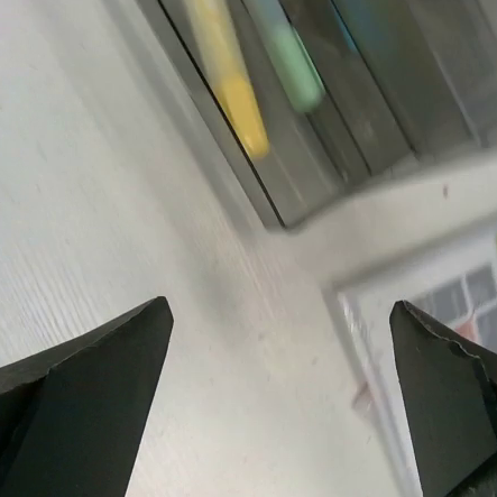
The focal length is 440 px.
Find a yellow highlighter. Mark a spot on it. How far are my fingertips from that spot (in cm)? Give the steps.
Where the fingertips would meet: at (280, 311), depth ≈ 14.9 cm
Yellow highlighter: at (206, 8), depth ≈ 24.7 cm
Ahead = object depth - fingertip depth = 24.7 - 14.9 = 9.8 cm
Right of the fingertips ≈ -4.6 cm
Down from the fingertips ≈ -16.1 cm
Straight-line distance = √(ahead² + right² + down²) = √(9.8² + (-4.6)² + (-16.1)²) = 19.4 cm
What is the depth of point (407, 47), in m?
0.197
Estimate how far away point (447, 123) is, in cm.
20.7
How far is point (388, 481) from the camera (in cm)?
36.1
